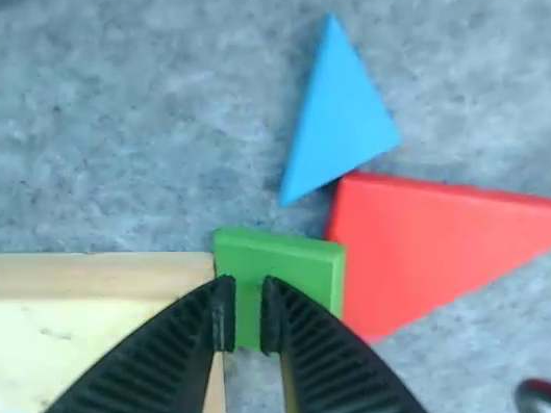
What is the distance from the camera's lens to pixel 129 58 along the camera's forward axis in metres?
0.11

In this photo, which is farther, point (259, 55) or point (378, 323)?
point (378, 323)

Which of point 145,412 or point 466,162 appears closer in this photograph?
point 145,412

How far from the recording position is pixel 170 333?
9.8cm

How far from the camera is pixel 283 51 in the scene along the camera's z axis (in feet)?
0.37

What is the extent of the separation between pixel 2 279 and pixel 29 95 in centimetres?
5.1

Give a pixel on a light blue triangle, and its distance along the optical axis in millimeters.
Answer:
(337, 120), 109 millimeters

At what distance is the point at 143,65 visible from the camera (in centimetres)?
11.3

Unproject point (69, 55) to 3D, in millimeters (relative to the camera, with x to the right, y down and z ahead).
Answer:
(-50, -36, 112)

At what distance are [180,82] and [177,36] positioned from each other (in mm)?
11

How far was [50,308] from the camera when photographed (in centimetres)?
13.9

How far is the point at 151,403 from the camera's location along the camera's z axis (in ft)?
0.27

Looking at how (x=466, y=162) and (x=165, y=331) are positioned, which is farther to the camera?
(x=466, y=162)

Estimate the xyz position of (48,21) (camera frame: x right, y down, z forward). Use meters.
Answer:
(-0.053, -0.043, 0.109)

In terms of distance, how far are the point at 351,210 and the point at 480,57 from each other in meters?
0.05

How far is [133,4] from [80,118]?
1.23 inches

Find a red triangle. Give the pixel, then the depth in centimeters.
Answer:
(431, 249), 12.2 centimeters

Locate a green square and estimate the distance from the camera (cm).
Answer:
[280,265], 12.3 cm

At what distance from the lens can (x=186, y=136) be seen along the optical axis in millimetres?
120

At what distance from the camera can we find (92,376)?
0.280ft
